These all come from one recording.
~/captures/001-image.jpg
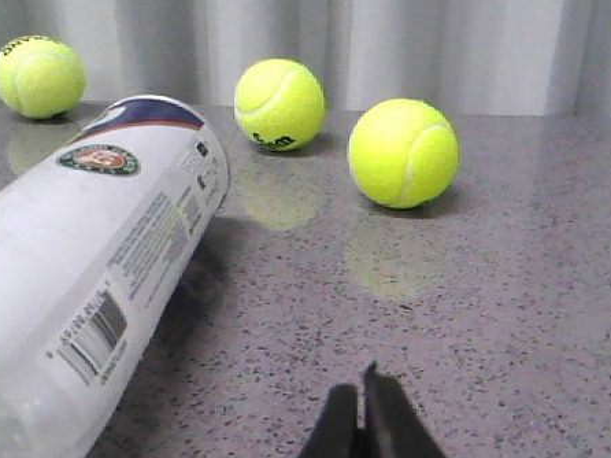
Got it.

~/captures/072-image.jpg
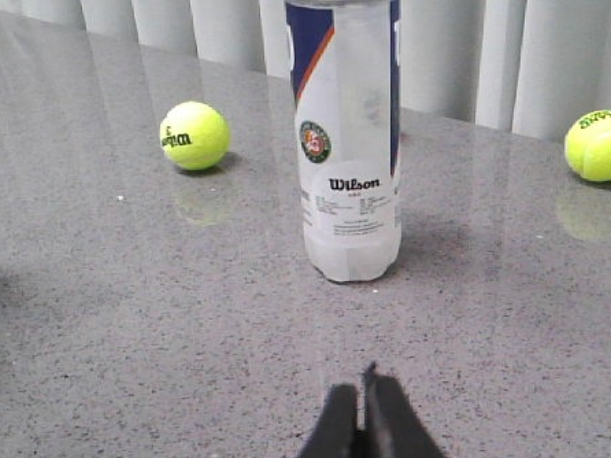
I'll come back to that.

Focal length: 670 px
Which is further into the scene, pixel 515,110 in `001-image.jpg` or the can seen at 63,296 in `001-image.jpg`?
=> pixel 515,110 in `001-image.jpg`
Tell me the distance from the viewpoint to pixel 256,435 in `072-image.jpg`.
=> about 38.3 centimeters
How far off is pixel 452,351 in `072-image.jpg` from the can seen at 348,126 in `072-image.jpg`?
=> about 16.1 centimeters
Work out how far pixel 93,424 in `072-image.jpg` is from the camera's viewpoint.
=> about 40.2 centimeters
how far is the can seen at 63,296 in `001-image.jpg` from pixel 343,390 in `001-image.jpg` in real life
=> about 11.7 centimeters
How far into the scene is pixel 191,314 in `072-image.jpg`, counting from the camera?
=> about 48.9 centimeters
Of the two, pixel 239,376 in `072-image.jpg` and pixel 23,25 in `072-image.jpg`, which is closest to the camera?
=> pixel 239,376 in `072-image.jpg`
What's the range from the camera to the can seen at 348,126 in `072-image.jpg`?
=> about 44.0 centimeters
